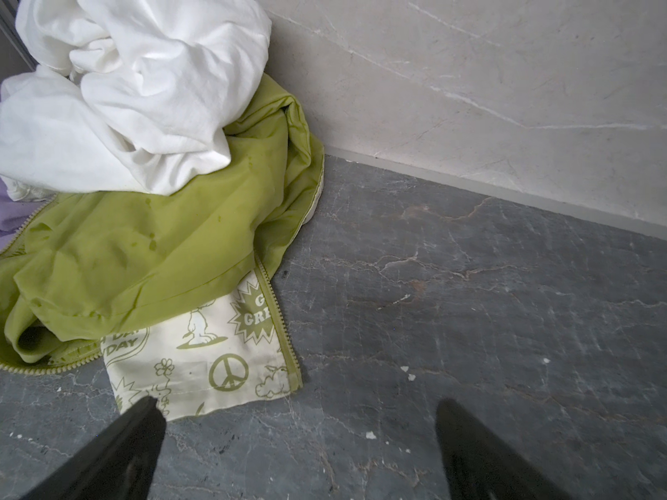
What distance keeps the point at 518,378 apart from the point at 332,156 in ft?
0.93

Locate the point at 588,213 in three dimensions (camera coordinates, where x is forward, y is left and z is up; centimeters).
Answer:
(33.3, -26.7, 3.6)

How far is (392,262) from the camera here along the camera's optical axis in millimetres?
279

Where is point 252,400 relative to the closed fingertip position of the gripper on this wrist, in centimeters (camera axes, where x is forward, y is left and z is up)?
(10.0, 4.5, -5.0)

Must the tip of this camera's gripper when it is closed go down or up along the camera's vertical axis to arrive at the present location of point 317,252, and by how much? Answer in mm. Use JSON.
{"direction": "up", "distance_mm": 48}

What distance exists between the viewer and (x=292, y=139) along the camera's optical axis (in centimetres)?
28.7

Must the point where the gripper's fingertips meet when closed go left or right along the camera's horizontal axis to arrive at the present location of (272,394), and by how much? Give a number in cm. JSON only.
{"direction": "left", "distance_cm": 3.3}

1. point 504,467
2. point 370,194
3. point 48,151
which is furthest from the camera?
point 370,194

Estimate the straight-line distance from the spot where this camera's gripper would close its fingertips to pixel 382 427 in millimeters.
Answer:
140

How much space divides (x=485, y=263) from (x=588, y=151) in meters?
0.14

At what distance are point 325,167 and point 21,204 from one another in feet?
1.03

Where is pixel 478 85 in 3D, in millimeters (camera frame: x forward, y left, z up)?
(286, -136, 148)

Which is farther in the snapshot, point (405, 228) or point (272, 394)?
point (405, 228)

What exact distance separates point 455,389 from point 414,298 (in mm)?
72

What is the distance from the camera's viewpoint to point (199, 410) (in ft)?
0.60

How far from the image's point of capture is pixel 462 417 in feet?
0.29

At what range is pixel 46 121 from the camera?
0.18 metres

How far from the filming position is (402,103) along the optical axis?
31.8cm

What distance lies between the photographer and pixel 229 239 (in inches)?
8.43

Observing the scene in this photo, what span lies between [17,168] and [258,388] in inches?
9.35

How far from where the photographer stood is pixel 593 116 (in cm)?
28.1

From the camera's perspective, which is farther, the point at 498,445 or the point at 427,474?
the point at 427,474

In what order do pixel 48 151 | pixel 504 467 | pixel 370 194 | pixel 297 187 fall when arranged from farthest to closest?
pixel 370 194
pixel 297 187
pixel 48 151
pixel 504 467

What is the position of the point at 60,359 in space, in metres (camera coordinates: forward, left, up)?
(0.206, 0.226, -0.085)

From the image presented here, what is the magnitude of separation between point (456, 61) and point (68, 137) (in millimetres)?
334

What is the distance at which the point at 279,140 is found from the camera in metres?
0.26
